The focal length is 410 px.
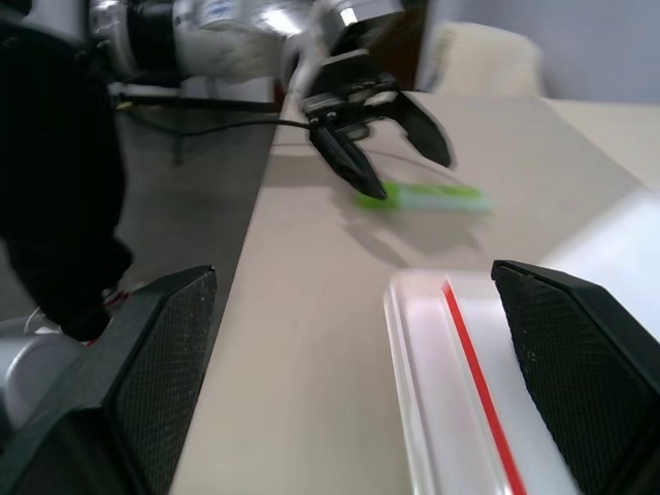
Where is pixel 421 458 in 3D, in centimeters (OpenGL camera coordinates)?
(4.3, -9.3, -17.8)

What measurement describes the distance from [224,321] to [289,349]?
4.3 cm

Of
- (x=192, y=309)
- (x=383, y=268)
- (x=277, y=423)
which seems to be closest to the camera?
(x=192, y=309)

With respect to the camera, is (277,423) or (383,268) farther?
(383,268)

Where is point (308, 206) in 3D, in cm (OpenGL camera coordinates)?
(-1.3, 3.2, -32.7)

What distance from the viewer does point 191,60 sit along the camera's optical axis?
0.315 m

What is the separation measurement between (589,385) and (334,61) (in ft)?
0.832

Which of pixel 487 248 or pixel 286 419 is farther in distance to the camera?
pixel 487 248

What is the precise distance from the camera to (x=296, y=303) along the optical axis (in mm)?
249

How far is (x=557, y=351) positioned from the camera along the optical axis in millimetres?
75

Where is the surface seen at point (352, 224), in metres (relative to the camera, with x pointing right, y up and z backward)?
(0.021, 0.018, -0.312)

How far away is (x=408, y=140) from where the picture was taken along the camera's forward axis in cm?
31.9

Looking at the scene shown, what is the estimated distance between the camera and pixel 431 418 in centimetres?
19.1

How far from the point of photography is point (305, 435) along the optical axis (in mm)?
187

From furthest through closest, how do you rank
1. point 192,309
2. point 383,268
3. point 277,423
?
point 383,268
point 277,423
point 192,309

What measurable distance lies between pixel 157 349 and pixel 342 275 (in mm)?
207

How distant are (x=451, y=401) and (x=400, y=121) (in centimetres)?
21.1

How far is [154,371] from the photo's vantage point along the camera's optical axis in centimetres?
6.4

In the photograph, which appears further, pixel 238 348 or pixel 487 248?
pixel 487 248

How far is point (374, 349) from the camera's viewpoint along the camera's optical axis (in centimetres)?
22.2

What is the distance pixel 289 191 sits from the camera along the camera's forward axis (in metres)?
0.343

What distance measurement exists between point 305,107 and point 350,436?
0.218 meters
